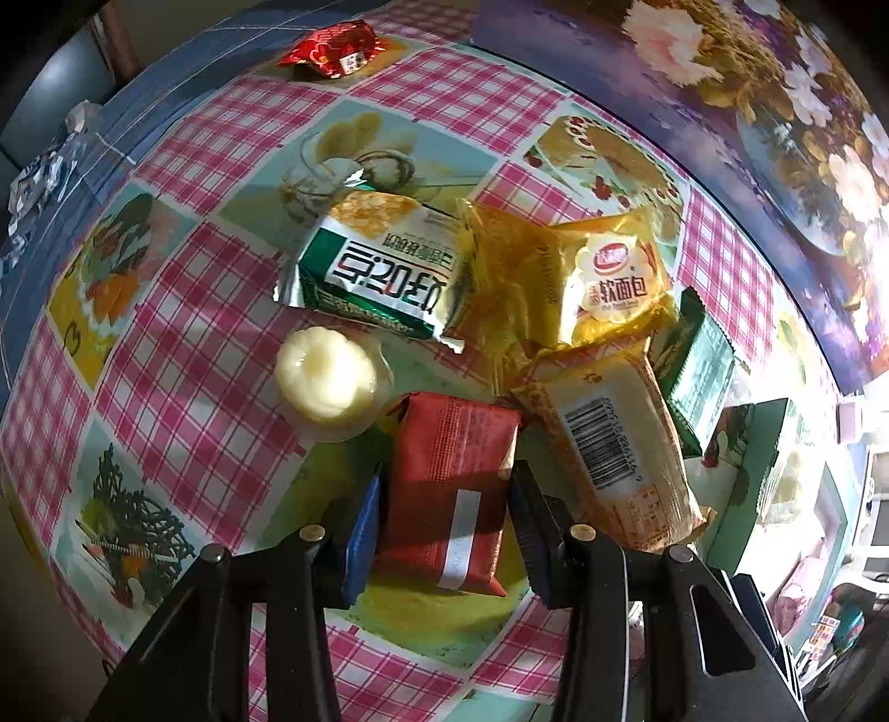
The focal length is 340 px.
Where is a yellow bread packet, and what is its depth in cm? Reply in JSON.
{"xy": [603, 410], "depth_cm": 11.4}
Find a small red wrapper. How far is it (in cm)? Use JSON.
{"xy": [455, 447], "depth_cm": 10.9}
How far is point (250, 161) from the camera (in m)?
0.147
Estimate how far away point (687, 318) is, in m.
0.146
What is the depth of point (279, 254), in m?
0.140
